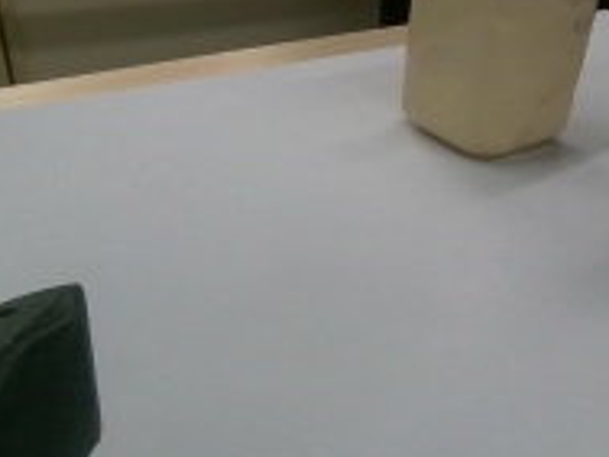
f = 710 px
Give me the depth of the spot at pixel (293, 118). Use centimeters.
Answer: 43.5 centimeters.
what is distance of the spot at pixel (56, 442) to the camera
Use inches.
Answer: 3.1 inches.
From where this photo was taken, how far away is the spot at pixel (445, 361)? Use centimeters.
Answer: 25.2 centimeters.
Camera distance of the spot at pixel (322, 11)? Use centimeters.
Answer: 188.0 centimeters.
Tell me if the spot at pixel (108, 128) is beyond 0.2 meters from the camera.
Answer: Yes.
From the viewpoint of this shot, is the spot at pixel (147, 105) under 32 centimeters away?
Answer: No.
